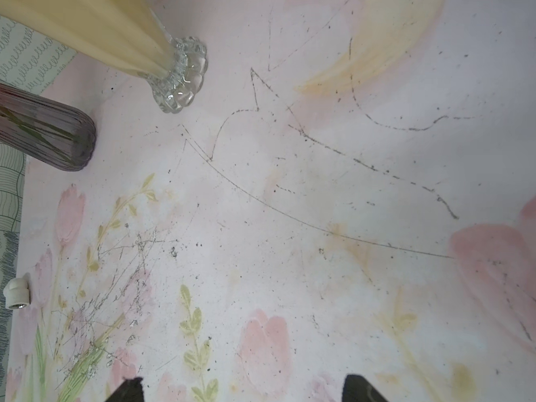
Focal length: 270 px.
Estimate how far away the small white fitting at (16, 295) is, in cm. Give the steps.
True span ≈ 5.8 cm
Edges: (14, 279), (18, 309)
Span in the image = sqrt((18 - 14)^2 + (309 - 279)^2) = 30 px
Distance = focal length * true span / span in the image = 270 * 5.8 / 30 = 52.2 cm
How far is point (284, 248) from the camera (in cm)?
24.7
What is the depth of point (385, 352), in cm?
19.2
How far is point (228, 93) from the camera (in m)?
0.310
